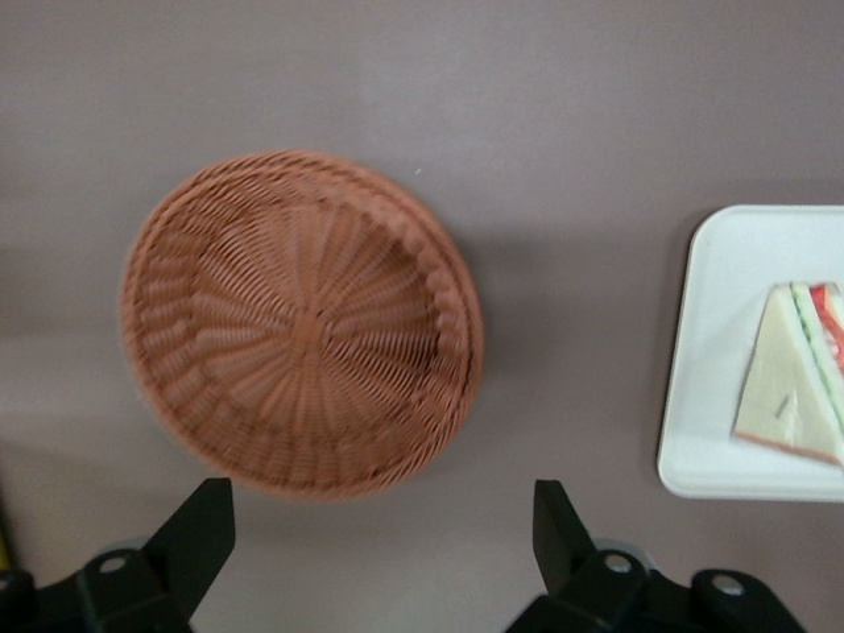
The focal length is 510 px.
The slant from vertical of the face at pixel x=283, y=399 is 85°.
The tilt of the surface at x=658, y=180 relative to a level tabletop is 0°.
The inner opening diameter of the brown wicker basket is 11 inches.
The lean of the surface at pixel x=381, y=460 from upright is 34°.
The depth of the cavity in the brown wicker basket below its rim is 2 inches.
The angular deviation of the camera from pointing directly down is 17°.
